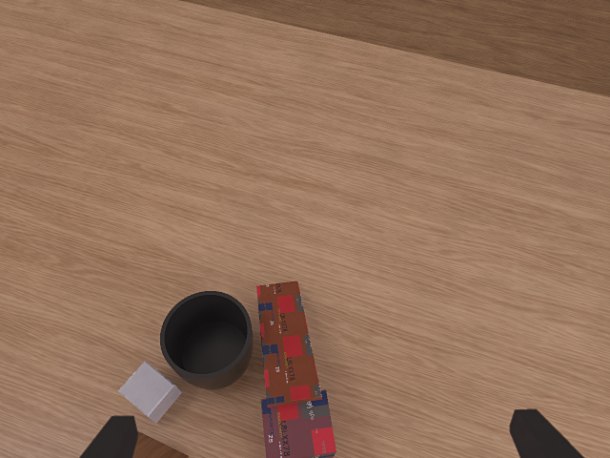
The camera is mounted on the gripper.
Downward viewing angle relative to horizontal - 58 deg
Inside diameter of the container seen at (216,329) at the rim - 8.2 cm
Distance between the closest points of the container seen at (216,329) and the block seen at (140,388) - 0.9 cm
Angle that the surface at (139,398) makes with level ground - 0 deg
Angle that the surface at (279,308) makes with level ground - 26 deg
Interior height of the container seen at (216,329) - 6.3 cm
